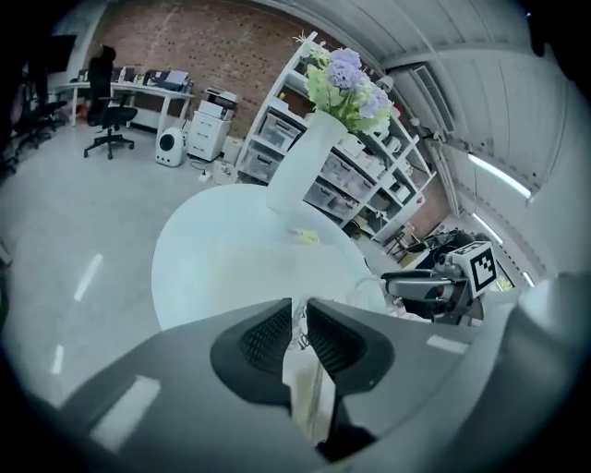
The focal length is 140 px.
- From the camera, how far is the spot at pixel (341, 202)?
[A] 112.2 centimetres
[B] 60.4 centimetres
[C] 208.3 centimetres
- [C]
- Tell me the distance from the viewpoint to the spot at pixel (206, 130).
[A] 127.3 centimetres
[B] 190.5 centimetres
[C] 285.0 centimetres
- [A]
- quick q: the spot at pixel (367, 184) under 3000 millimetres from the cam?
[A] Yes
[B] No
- [A]
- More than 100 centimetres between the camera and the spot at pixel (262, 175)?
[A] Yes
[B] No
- [A]
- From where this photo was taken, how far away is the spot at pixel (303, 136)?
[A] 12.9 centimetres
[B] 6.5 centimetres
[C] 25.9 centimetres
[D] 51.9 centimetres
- [C]
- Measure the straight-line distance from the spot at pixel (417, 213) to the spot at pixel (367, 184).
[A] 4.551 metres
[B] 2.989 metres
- [B]
